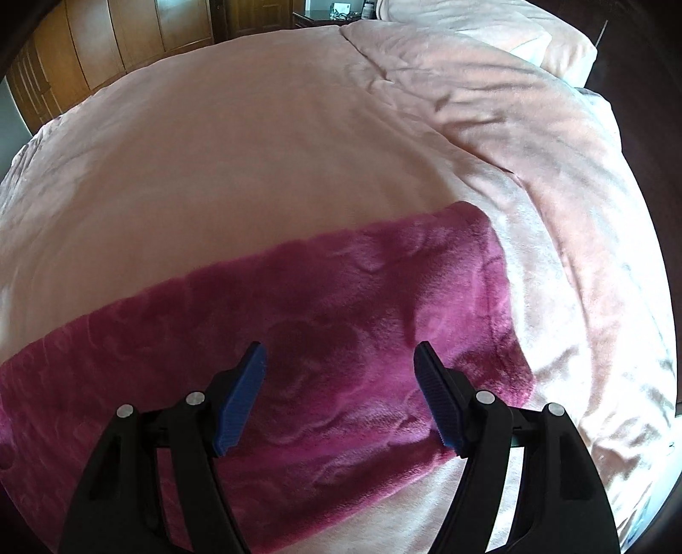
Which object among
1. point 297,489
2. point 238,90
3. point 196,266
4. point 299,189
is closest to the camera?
point 297,489

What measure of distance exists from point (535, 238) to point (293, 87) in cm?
45.1

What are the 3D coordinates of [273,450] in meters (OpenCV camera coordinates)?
(-0.034, 0.088, 0.112)

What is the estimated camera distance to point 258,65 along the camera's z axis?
1.428 feet

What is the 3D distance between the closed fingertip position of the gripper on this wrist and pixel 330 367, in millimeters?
10

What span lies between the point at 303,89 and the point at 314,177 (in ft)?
0.978

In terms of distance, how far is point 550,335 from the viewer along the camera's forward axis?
16.3cm

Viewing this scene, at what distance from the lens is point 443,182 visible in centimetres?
22.3

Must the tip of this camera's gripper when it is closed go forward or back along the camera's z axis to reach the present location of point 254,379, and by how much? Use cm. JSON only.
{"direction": "back", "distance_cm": 3.5}

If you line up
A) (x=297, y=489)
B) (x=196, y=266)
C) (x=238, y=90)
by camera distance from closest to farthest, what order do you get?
(x=297, y=489) → (x=196, y=266) → (x=238, y=90)

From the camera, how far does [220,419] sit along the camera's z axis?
0.065 m

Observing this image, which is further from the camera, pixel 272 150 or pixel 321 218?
pixel 272 150

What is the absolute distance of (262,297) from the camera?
0.450 ft

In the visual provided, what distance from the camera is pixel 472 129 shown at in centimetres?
23.5

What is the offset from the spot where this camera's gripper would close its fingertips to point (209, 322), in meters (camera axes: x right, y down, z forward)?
(-0.073, -0.013, 0.003)

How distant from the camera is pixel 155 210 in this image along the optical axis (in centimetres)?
19.0

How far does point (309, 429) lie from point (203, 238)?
0.141 m

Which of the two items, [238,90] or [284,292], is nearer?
[284,292]

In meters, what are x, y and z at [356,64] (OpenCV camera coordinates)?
(0.040, -0.462, 0.425)

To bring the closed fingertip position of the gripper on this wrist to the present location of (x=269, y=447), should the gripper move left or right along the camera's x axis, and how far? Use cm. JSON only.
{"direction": "left", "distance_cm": 3.7}

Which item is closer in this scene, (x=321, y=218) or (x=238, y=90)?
(x=321, y=218)

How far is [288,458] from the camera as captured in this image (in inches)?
4.48

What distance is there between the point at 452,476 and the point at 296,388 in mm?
130

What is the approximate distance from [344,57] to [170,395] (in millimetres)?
696

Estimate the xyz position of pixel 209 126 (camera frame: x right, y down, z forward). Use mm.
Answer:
(-193, -230, 312)

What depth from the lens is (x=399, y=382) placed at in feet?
0.433

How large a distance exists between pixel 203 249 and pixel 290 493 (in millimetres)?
163
